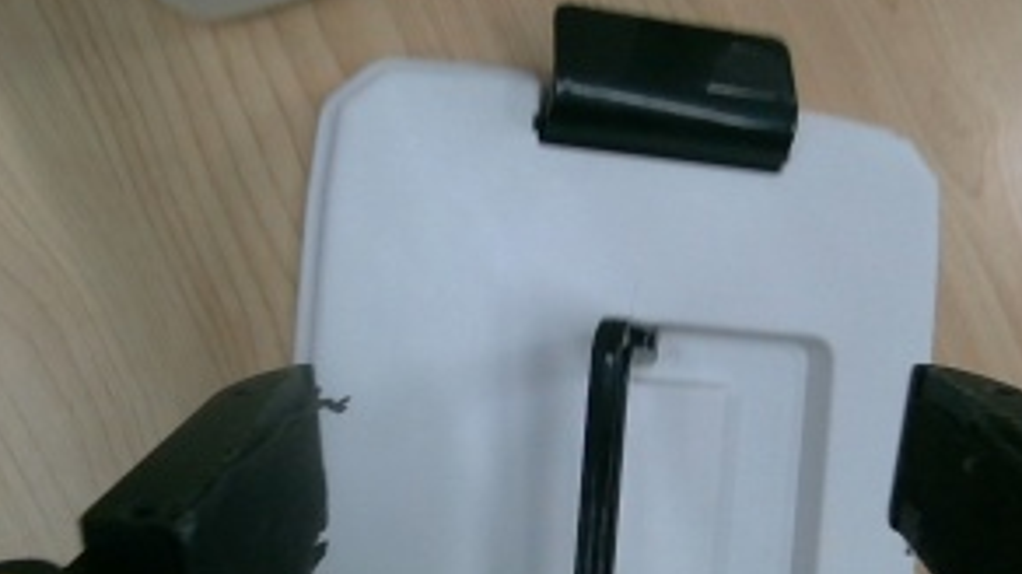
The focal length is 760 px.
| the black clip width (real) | 3.2 cm |
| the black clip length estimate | 6.4 cm |
